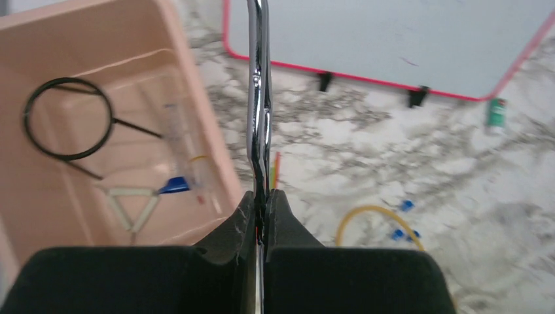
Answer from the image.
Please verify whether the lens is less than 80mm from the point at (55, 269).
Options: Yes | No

Yes

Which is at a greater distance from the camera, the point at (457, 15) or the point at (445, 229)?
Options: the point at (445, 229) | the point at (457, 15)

the point at (445, 229)

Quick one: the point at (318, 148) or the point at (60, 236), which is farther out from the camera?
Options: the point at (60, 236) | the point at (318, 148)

the point at (318, 148)

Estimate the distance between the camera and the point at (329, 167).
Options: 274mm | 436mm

436mm

